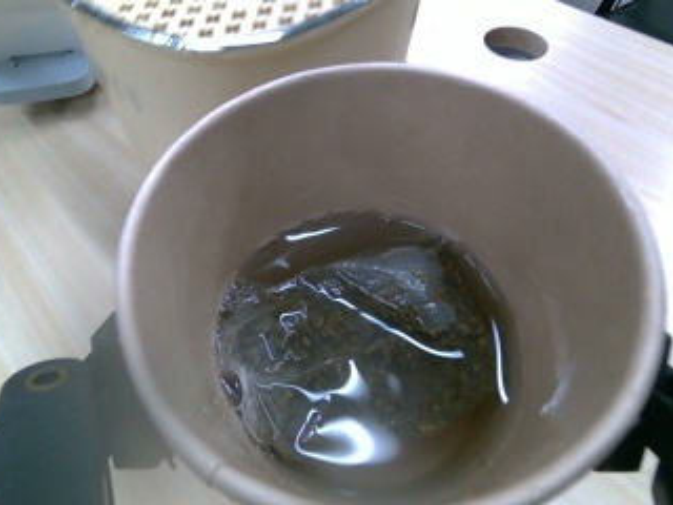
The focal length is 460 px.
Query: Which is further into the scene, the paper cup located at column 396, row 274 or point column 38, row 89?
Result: point column 38, row 89
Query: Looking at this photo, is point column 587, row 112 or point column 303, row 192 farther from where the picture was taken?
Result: point column 587, row 112
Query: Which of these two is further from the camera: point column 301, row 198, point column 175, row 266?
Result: point column 301, row 198
